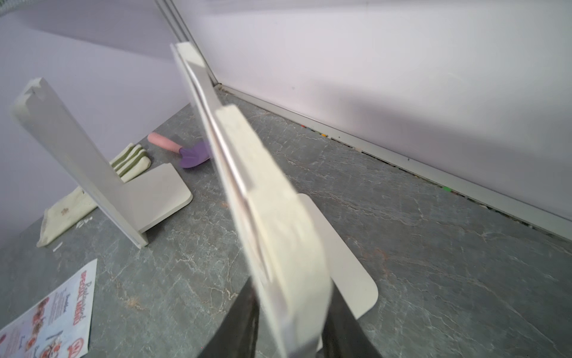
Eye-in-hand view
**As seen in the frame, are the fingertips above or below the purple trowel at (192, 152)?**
Below

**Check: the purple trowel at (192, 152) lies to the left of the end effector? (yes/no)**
Yes

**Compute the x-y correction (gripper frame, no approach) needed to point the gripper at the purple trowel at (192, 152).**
212 mm left, 68 mm down

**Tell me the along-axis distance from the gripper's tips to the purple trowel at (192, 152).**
349 mm

